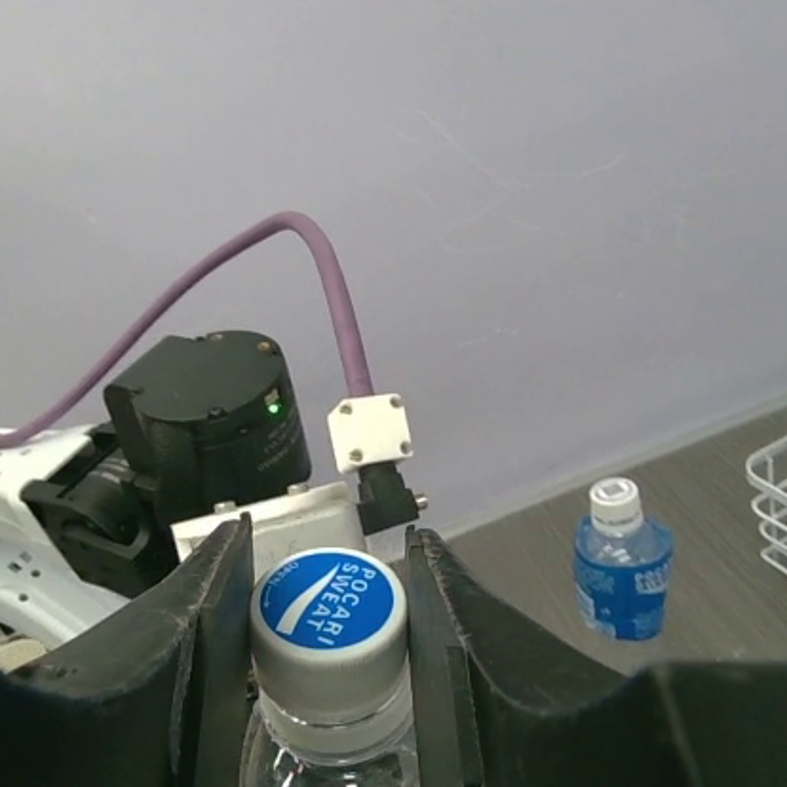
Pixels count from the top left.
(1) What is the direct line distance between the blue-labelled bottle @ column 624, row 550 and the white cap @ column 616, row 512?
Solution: 2.4cm
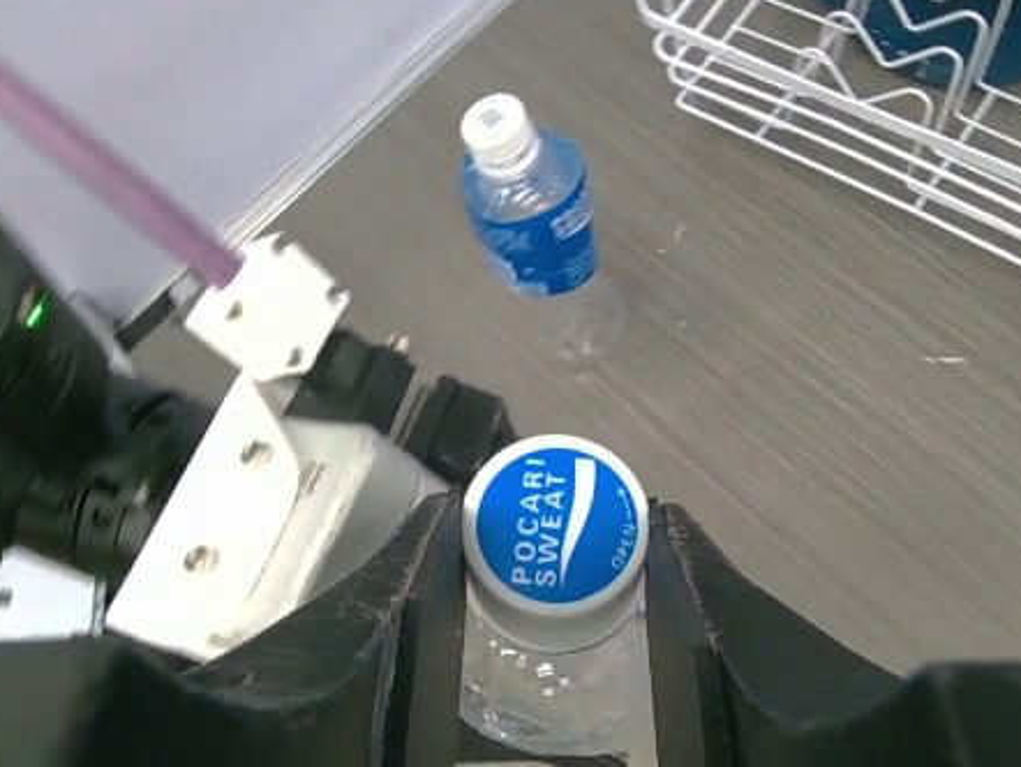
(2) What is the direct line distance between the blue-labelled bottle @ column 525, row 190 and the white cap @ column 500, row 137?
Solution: 2.9cm
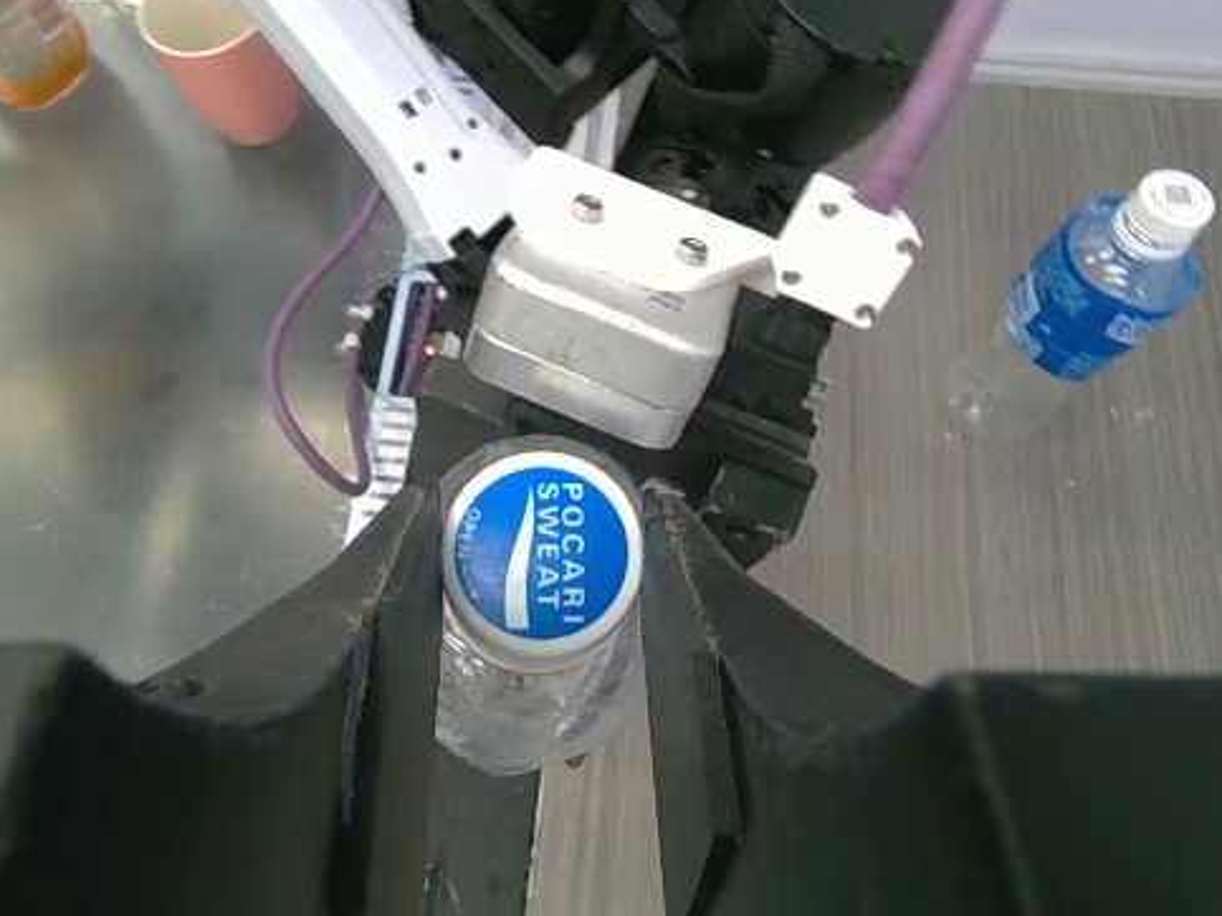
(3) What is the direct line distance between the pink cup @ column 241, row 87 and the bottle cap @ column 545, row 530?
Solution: 56.2cm
